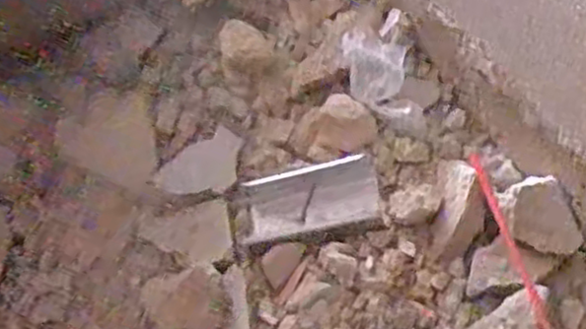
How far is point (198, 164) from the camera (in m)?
0.804
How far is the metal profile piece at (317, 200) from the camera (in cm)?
77.0
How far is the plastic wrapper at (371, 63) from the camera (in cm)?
83.8
